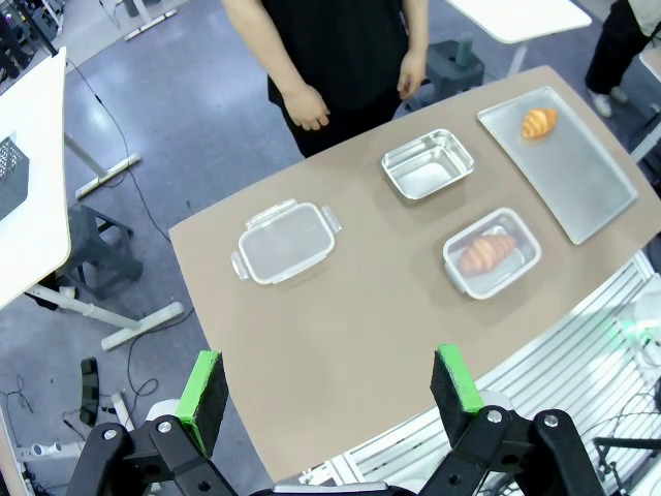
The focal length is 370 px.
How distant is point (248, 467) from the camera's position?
1.406 metres

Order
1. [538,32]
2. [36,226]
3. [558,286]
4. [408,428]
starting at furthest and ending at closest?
[538,32], [36,226], [408,428], [558,286]

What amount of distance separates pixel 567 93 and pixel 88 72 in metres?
3.335

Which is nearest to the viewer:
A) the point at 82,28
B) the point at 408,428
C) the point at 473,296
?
the point at 473,296

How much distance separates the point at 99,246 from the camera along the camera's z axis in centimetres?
145.3

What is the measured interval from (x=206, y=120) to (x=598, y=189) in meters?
2.049

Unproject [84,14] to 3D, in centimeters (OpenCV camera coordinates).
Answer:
(-267.4, -259.0, 282.4)

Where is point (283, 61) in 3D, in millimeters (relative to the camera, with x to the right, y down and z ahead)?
(-97, -398, 704)

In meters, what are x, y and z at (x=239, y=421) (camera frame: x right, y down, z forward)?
(-0.395, 0.724, 1.481)

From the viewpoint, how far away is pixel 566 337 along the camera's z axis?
0.792 meters

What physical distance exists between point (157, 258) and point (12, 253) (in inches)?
37.90

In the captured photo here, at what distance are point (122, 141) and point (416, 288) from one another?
2.204 m

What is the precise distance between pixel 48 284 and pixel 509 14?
2481 mm

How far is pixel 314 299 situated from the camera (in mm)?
741

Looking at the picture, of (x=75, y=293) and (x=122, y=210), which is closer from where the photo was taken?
(x=75, y=293)

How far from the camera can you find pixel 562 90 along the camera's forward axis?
89.5cm

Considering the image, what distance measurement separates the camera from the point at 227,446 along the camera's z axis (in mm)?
1443

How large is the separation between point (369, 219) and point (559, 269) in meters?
0.440

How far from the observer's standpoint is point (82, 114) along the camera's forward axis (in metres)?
2.254

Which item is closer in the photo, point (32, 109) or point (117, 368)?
point (32, 109)

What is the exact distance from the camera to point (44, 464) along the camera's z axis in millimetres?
1424

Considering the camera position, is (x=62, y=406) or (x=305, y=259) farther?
(x=62, y=406)

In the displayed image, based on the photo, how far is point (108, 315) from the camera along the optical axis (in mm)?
1400
